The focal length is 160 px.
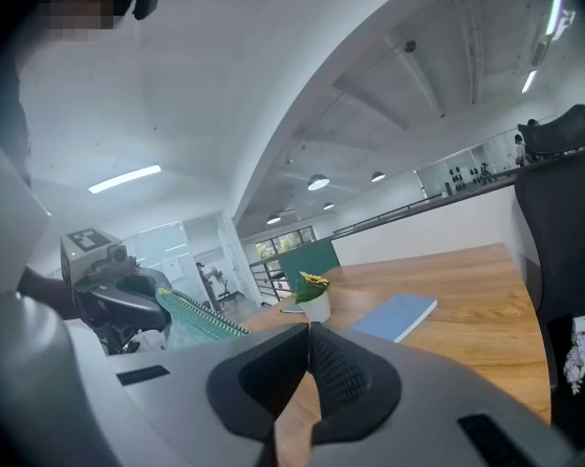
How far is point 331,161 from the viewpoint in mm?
4338

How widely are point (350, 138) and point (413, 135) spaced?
7.087ft

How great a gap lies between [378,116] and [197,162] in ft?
13.72

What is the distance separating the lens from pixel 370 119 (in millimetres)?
3140

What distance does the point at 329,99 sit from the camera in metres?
2.52

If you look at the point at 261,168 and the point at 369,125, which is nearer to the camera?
the point at 261,168

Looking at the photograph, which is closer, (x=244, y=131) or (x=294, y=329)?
(x=294, y=329)

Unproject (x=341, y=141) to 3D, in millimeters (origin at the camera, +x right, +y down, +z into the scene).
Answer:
(1212, -2412, 3742)

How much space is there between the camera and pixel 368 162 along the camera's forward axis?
467.1 cm

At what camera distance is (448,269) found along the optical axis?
0.40 metres

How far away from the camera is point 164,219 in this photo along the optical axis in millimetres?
2827

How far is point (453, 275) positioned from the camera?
0.35 metres

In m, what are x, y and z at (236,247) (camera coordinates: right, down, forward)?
(-1.237, 0.301, 3.443)

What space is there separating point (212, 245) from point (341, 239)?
12.539 ft

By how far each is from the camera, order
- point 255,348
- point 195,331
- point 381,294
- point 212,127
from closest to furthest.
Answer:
1. point 255,348
2. point 195,331
3. point 381,294
4. point 212,127

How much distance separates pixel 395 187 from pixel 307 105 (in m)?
4.73

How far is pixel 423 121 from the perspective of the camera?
3.12 metres

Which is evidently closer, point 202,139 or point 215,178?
point 202,139

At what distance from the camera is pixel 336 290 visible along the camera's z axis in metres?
0.70

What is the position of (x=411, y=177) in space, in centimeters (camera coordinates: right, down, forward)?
(374.6, -188.3, 417.2)

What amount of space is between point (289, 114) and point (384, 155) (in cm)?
464.9

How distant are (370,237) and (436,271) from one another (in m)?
0.44

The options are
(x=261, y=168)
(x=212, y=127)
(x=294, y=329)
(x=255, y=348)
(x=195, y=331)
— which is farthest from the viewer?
(x=212, y=127)
